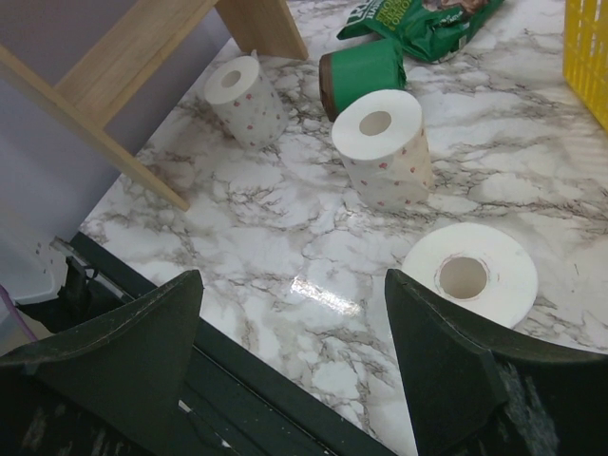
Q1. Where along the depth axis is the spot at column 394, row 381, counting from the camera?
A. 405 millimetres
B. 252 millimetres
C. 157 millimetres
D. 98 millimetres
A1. A

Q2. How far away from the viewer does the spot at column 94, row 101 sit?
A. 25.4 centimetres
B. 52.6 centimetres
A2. B

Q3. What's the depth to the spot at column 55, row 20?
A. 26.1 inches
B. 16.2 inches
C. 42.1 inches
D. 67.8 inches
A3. A

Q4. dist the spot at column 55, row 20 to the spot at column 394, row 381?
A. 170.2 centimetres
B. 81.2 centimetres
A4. B

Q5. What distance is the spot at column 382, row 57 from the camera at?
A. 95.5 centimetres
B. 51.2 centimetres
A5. B

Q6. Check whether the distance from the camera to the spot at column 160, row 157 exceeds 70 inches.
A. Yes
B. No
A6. B

